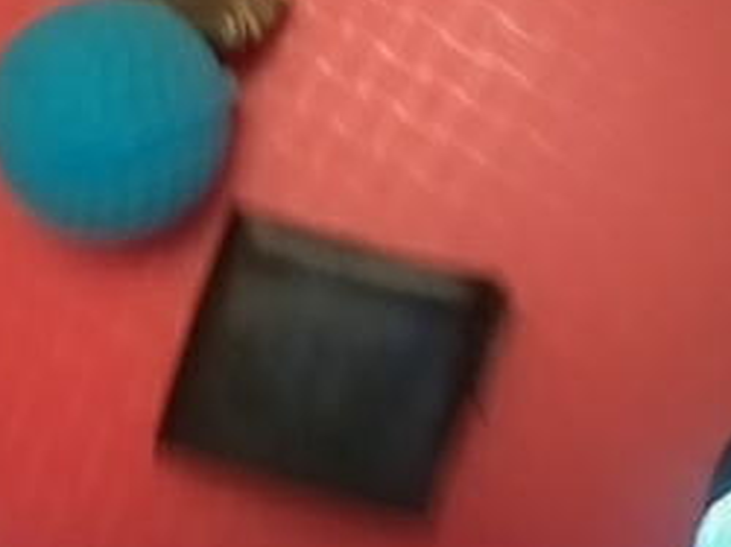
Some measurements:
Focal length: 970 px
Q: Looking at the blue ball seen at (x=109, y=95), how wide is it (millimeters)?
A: 40 mm
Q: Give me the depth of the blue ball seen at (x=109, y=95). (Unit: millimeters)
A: 157 mm
